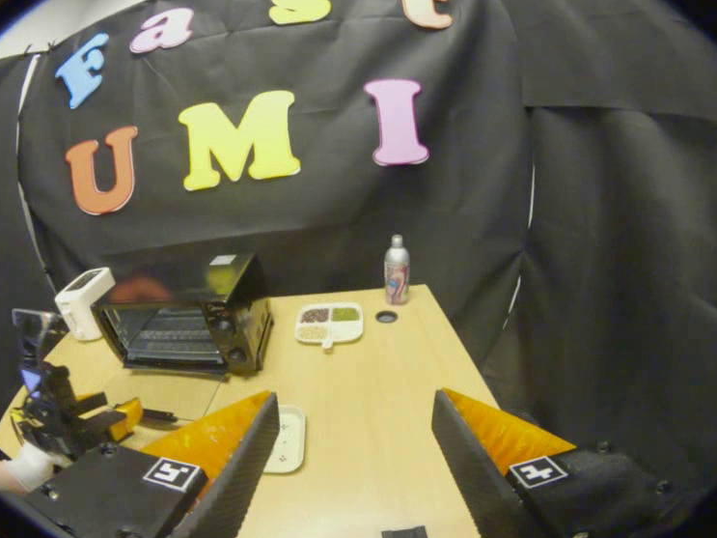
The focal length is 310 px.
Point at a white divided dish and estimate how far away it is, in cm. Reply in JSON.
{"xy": [324, 330], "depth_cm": 67.8}
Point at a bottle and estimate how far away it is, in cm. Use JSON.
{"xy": [398, 256], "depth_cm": 73.7}
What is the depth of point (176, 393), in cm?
49.8
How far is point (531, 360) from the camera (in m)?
0.954
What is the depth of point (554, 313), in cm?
82.8
